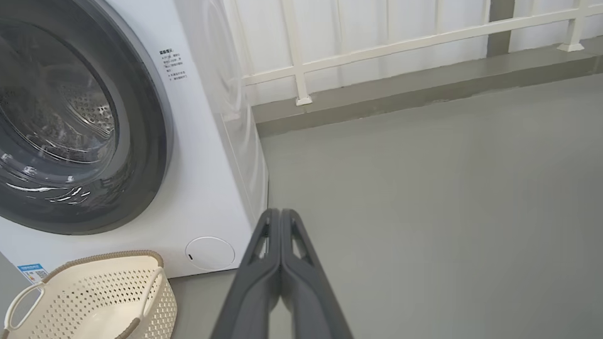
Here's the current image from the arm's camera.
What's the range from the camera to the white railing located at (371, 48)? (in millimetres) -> 1199
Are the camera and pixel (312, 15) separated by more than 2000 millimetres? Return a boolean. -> false
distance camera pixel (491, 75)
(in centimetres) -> 124.2
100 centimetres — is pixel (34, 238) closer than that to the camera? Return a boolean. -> true
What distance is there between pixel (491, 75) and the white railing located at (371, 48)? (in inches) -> 18.7
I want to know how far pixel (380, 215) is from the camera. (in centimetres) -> 76.0
